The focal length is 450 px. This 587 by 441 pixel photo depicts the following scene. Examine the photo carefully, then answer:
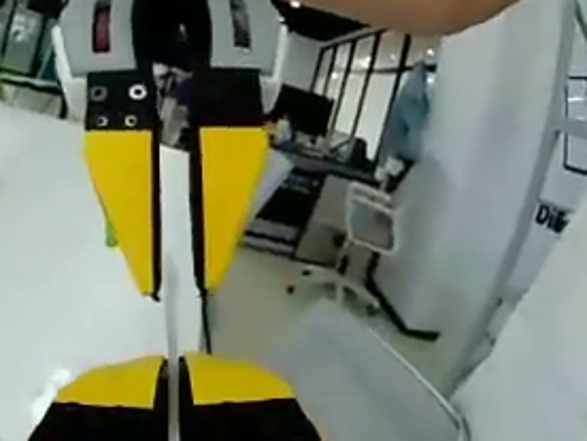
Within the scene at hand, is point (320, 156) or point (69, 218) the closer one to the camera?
point (69, 218)

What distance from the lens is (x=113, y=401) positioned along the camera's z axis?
0.261 feet

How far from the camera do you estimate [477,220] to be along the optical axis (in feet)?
7.026

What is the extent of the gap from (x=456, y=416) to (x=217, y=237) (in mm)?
199

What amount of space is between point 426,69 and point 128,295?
2.836m

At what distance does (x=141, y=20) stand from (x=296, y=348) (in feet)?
0.904

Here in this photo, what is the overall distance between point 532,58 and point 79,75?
91.04 inches

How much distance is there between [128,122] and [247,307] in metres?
2.110

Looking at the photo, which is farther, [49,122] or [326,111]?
[326,111]

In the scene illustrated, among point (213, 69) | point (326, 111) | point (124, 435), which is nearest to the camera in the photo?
point (124, 435)

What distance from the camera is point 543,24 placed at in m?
1.839

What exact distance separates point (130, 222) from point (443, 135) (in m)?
2.690

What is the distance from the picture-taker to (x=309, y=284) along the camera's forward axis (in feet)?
8.958

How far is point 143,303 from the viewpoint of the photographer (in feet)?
1.721

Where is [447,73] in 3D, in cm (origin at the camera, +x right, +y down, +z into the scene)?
(102.5, -87.2, 263.9)

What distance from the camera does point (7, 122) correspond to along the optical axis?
1.219 m

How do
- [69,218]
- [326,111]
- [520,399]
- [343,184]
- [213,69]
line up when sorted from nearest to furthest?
[213,69]
[520,399]
[69,218]
[343,184]
[326,111]

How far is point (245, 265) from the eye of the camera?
106.94 inches

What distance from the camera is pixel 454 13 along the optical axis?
13.45 inches

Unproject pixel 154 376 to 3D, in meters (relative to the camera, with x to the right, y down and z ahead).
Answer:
(-0.029, 0.035, 0.092)

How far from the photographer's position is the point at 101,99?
4.74 inches

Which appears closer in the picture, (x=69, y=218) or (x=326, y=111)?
(x=69, y=218)

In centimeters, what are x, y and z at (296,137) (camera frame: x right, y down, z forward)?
(3.2, -63.5, 343.4)
